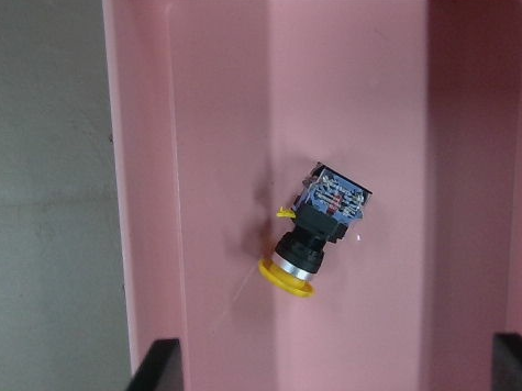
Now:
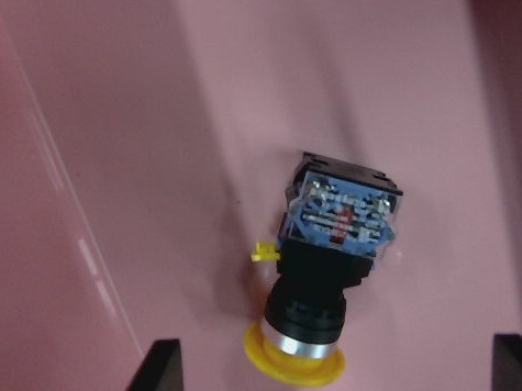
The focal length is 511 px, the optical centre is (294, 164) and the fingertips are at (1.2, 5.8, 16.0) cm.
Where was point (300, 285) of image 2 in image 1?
[303, 233]
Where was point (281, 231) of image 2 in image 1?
[297, 202]
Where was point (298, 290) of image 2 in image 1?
[301, 236]
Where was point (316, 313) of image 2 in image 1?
[309, 251]
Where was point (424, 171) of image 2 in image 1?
[384, 189]
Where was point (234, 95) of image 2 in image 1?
[287, 120]
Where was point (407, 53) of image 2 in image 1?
[388, 120]
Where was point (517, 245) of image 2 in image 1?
[428, 248]
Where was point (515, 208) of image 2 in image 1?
[431, 225]
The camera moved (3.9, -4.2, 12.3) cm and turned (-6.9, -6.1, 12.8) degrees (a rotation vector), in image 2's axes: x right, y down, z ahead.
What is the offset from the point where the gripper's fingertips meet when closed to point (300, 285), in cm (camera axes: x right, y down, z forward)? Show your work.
In image 1: (303, 233)
Lens distortion: small
With the camera's turn undone = (303, 233) rotated by (6.9, 6.1, -12.8) degrees = (365, 162)
Shift in y = 162 - 285 = -123 px
Pixels from centre = 162 - 164 = -2 px
Depth = (focal length * move down - pixels from centre * move ahead) / shift = (511 * (-4.2) - (-2) * 12.3) / (-123) = (-2146.2 - (-24.6)) / (-123) = -2121.6 / (-123) = 17.2 cm
Right of the camera = (x - centre x) * depth / focal length = (300 - 294) * 17.2 / 511 = 0.2 cm
Down from the camera = (y - centre y) * depth / focal length = (285 - 164) * 17.2 / 511 = 4.1 cm
Offset = (right, down, depth) - fingertips = (0.2, 4.1, 17.2) - (1.2, 5.8, 16.0) = (-1.0, -1.7, 1.2) cm
Between the fingers? maybe
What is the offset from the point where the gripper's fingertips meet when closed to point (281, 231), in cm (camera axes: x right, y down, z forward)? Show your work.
In image 1: (297, 202)
Lens distortion: small
With the camera's turn undone = (297, 202) rotated by (6.9, 6.1, -12.8) degrees = (353, 133)
Shift in y = 133 - 231 = -98 px
Pixels from centre = 133 - 164 = -31 px
Depth = (focal length * move down - pixels from centre * move ahead) / shift = (511 * (-4.2) - (-31) * 12.3) / (-98) = (-2146.2 - (-381.3)) / (-98) = -1764.9 / (-98) = 18.0 cm
Right of the camera = (x - centre x) * depth / focal length = (281 - 294) * 18.0 / 511 = -0.5 cm
Down from the camera = (y - centre y) * depth / focal length = (231 - 164) * 18.0 / 511 = 2.4 cm
Offset = (right, down, depth) - fingertips = (-0.5, 2.4, 18.0) - (1.2, 5.8, 16.0) = (-1.7, -3.4, 2.0) cm
Between the fingers? no
